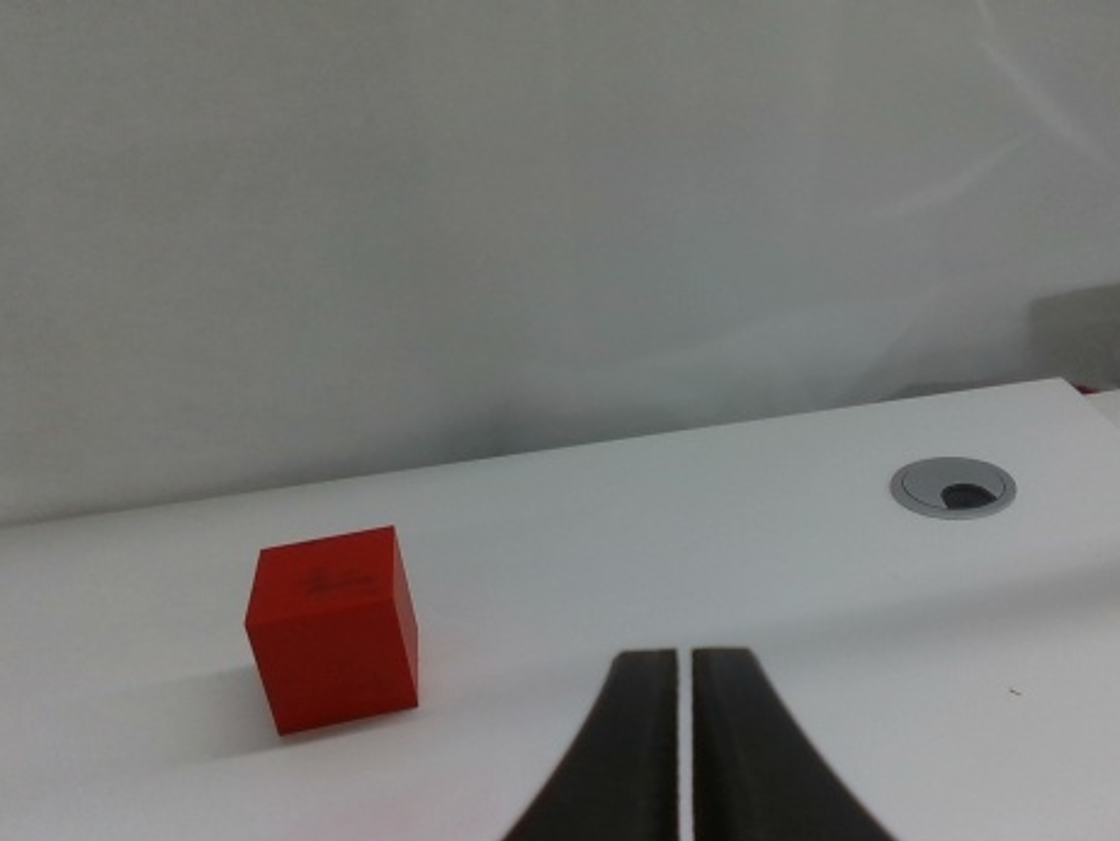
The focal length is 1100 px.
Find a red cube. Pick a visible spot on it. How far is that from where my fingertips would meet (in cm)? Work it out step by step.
Where the fingertips would meet: at (711, 727), depth ≈ 11.9 cm
Red cube: at (326, 621), depth ≈ 37.9 cm
Ahead = object depth - fingertip depth = 37.9 - 11.9 = 26.0 cm
Right of the fingertips ≈ -11.8 cm
Down from the fingertips ≈ 3.2 cm
Total distance = sqrt(ahead^2 + right^2 + down^2) = sqrt(26.0^2 + (-11.8)^2 + 3.2^2) = 28.7 cm
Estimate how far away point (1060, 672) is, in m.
0.398
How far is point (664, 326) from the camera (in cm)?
59.1
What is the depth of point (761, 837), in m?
0.078
